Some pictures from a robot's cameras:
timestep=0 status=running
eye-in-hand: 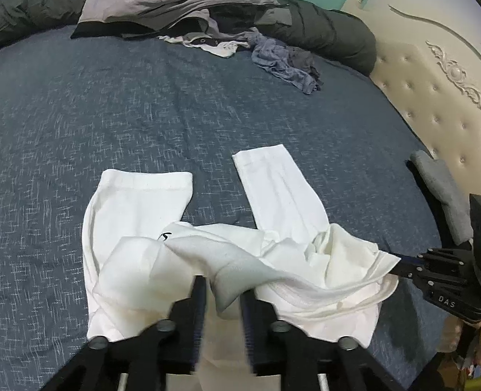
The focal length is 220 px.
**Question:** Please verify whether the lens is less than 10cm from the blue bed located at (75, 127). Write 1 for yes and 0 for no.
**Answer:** 0

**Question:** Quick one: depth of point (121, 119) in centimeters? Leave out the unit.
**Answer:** 27.3

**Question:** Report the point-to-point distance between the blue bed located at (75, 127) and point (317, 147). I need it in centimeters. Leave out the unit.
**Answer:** 40.3

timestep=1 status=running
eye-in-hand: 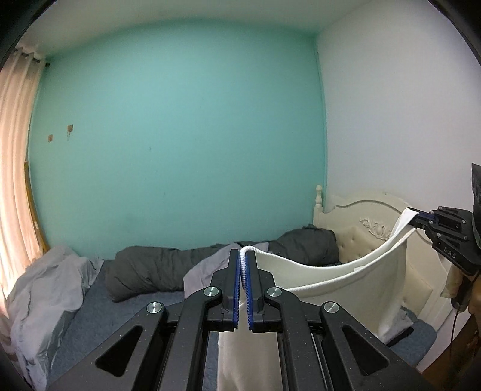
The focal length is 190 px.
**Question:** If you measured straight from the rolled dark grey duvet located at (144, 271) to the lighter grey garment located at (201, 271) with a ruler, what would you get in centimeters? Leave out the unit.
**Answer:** 38.1

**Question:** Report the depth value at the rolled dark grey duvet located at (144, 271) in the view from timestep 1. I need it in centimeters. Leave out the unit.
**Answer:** 102.0

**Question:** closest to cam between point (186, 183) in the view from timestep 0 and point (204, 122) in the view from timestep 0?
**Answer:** point (186, 183) in the view from timestep 0

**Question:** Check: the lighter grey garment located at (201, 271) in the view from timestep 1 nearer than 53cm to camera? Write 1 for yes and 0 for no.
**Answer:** 0

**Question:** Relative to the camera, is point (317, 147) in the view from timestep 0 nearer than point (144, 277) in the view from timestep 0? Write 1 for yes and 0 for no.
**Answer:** 0

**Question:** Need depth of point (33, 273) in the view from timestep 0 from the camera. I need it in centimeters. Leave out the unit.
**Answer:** 14.2

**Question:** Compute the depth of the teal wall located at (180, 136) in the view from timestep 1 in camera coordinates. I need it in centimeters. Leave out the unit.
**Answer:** 123.7

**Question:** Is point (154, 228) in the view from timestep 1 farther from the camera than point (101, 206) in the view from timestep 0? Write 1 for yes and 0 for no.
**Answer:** 1

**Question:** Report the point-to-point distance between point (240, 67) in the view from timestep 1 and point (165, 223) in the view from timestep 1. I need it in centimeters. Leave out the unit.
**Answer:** 140.4

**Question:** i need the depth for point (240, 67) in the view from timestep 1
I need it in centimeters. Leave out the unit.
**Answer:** 120.3

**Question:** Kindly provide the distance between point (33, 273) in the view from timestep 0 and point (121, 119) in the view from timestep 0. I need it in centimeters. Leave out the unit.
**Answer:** 22.9

